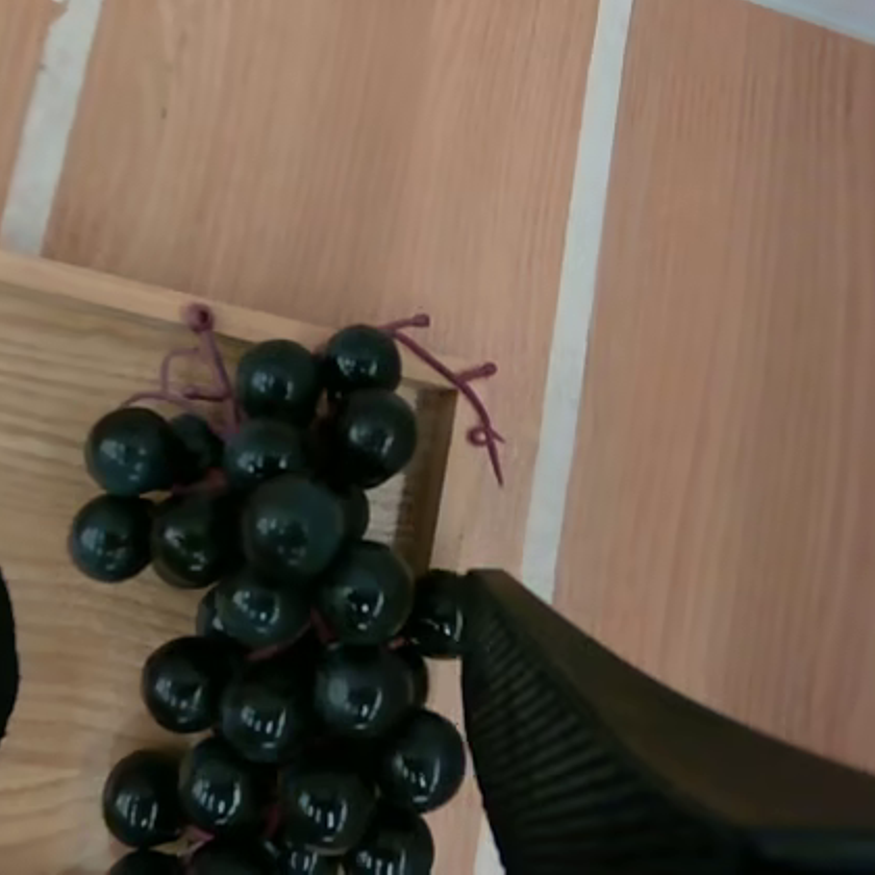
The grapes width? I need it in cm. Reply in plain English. My estimate is 2.1 cm.
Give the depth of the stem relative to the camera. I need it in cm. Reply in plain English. Maybe 20.3 cm.
